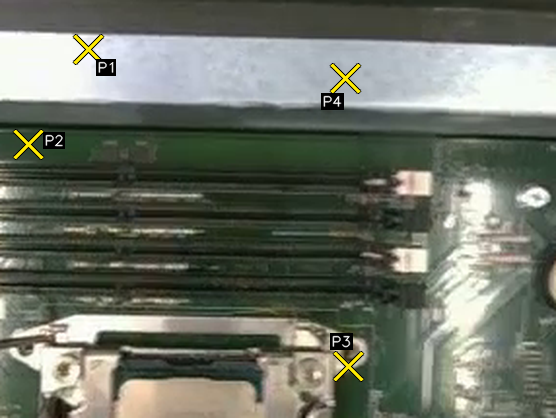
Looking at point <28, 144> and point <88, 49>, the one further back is point <28, 144>.
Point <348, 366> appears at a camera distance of 23 centimeters.
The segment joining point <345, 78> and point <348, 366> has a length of 17 centimeters.
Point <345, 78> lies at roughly 8 centimeters from the camera.
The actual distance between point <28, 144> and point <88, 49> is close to 15 centimeters.
